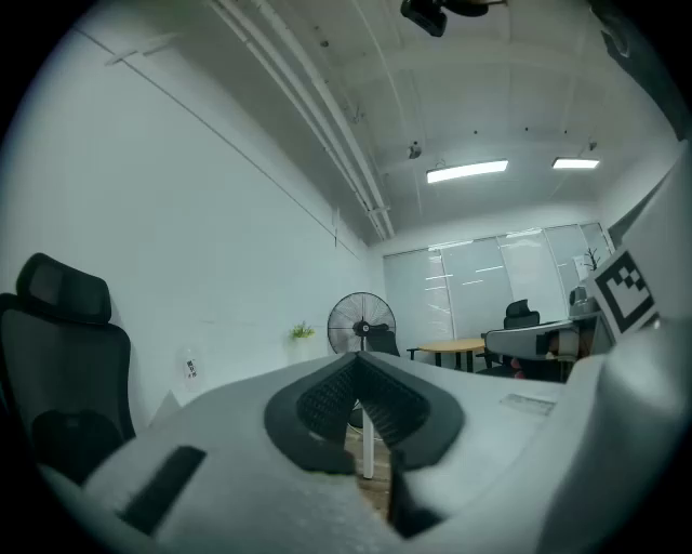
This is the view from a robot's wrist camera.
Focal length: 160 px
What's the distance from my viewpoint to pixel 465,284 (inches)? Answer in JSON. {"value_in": 93.8}
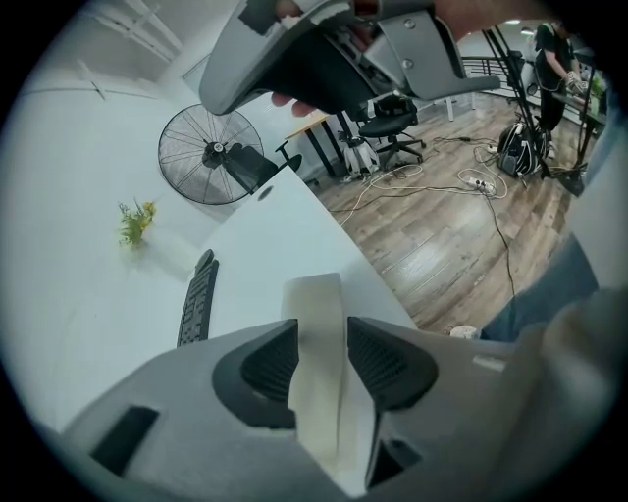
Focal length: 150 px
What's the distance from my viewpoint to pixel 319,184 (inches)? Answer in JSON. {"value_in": 73.7}
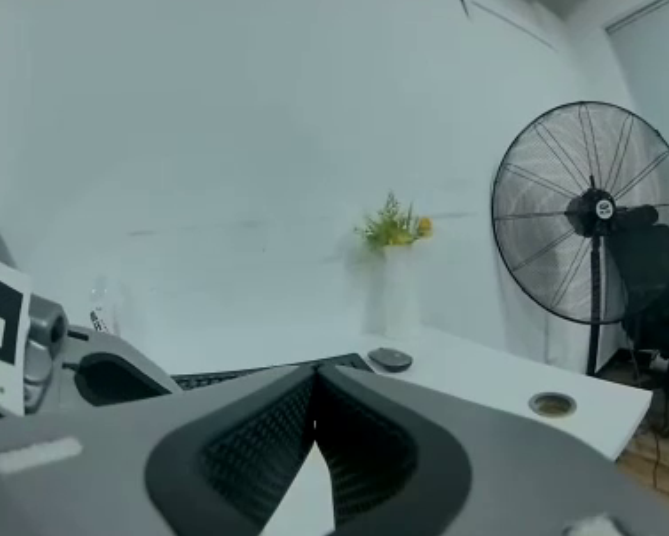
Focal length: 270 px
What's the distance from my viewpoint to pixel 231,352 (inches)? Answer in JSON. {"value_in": 24.8}
